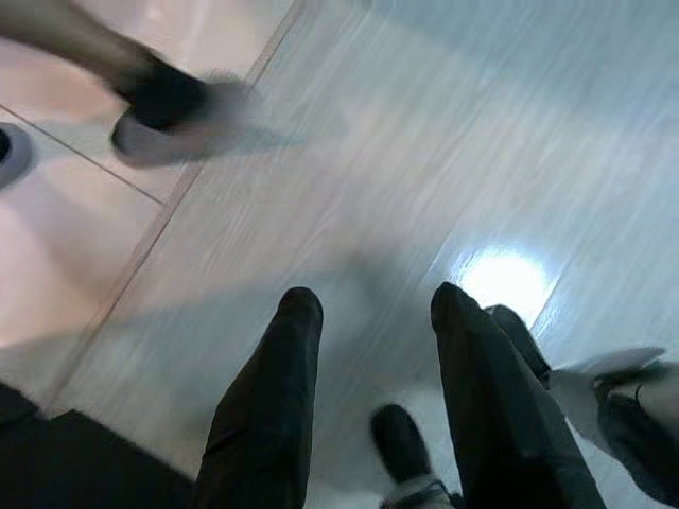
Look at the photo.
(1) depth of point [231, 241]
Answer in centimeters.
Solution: 65.4
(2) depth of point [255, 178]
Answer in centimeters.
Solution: 66.1
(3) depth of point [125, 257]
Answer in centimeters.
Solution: 65.7
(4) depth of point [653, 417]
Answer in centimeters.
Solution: 29.8
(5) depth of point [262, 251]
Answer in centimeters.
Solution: 64.9
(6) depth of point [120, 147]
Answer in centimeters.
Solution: 56.8
